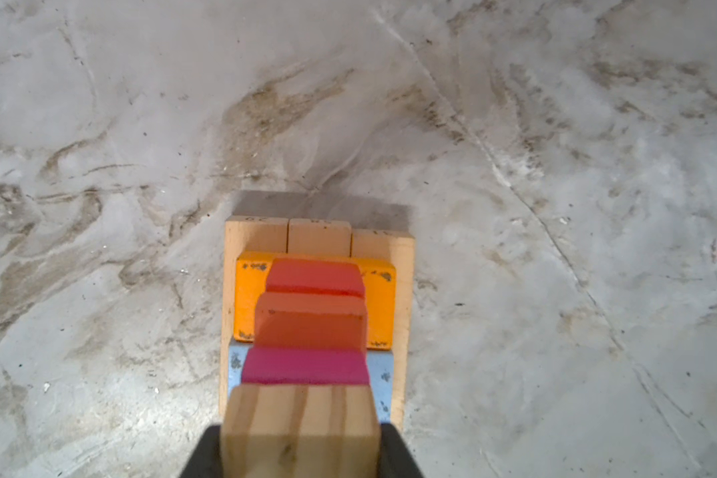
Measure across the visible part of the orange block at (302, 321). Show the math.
Physical span ≈ 2.8 cm
Edge pixels: (256, 319), (366, 324)
Span in pixels = sqrt((366 - 256)^2 + (324 - 319)^2) = 110 px
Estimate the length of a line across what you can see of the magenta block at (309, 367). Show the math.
Physical span ≈ 2.9 cm
Edge pixels: (243, 364), (367, 370)
Span in pixels = sqrt((367 - 243)^2 + (370 - 364)^2) = 124 px
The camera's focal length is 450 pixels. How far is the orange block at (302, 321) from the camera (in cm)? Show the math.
Distance from the camera = focal length * physical span / span in pixels = 450 * 2.8 / 110 = 11.5 cm
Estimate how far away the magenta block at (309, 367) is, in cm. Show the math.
Distance from the camera = focal length * physical span / span in pixels = 450 * 2.9 / 124 = 10.5 cm
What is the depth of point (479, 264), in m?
0.188
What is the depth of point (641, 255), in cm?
18.6
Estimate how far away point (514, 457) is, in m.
0.194
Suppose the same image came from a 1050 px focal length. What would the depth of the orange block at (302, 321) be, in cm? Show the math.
Distance from the camera = focal length * physical span / span in pixels = 1050 * 2.8 / 110 = 26.7 cm
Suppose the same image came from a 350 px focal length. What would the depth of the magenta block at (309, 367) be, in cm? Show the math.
Distance from the camera = focal length * physical span / span in pixels = 350 * 2.9 / 124 = 8.2 cm
